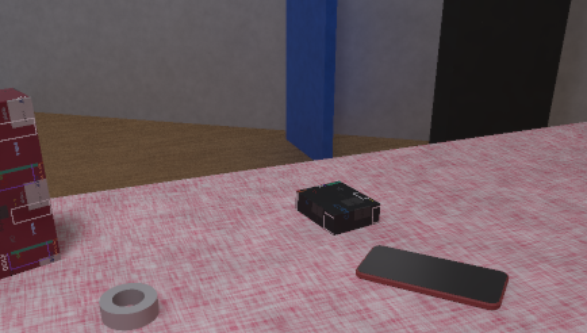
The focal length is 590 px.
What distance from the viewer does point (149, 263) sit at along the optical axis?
68.0 centimetres

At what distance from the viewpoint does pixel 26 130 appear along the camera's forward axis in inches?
24.50

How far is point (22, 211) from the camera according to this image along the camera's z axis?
0.641m

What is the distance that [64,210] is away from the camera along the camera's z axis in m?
0.818

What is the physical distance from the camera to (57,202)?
0.844 meters

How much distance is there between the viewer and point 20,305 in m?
0.596

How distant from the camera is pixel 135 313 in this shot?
554 millimetres

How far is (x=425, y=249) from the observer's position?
2.344 feet
